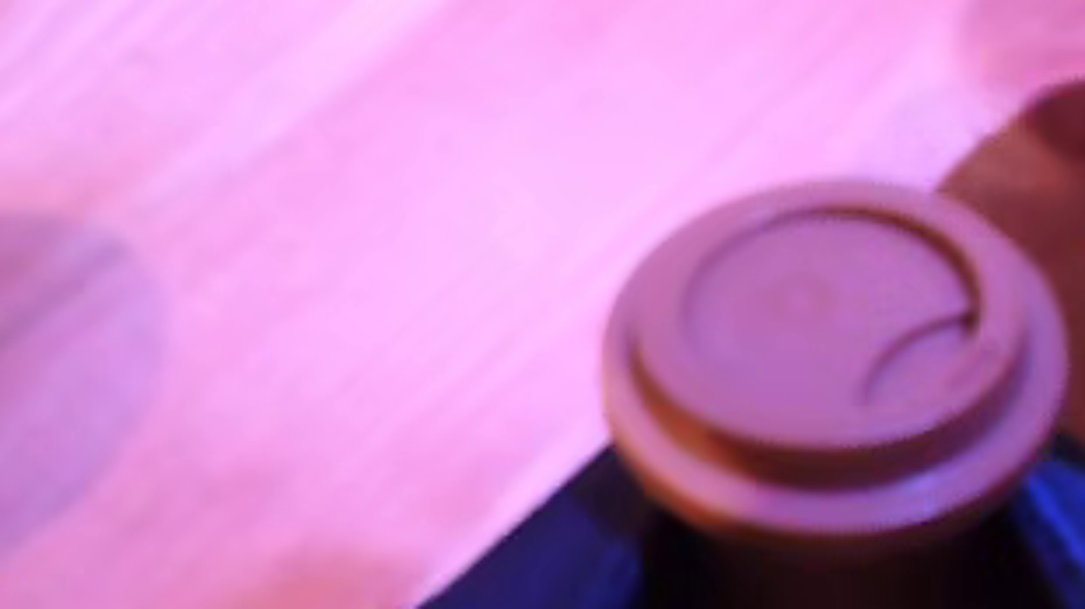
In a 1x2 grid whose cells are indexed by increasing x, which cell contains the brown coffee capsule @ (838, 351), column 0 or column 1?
column 1
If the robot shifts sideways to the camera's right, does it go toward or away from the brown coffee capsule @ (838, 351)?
toward
